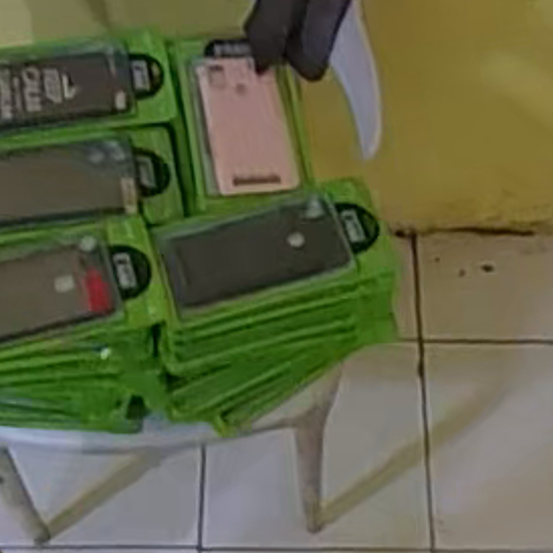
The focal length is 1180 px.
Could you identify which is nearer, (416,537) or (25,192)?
(25,192)

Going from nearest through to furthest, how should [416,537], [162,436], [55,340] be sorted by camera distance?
1. [55,340]
2. [162,436]
3. [416,537]

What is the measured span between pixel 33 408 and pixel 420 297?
0.693 m

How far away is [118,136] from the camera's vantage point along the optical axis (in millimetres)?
1070

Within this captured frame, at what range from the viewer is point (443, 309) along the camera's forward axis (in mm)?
1609

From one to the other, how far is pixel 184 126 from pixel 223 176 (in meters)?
0.061

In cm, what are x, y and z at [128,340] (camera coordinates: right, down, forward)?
(-12.4, 5.3, 99.4)

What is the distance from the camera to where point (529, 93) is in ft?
4.594

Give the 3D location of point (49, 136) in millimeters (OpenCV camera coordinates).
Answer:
(-206, -127, 1073)

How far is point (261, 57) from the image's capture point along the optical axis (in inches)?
44.15

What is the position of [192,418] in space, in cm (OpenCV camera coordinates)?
(-7.6, 13.0, 108.4)

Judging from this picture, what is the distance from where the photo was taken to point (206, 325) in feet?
3.278

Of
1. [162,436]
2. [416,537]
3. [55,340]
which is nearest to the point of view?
[55,340]

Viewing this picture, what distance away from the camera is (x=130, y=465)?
148.1cm

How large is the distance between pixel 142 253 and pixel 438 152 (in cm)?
60.4

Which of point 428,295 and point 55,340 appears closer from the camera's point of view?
point 55,340

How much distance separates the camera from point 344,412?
5.055ft

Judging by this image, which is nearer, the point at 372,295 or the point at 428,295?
the point at 372,295

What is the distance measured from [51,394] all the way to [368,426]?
0.589 meters

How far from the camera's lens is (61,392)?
3.424 ft

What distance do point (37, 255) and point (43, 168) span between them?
0.092 meters

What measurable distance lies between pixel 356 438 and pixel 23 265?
2.143 ft

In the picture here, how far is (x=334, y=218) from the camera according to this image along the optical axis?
40.55 inches
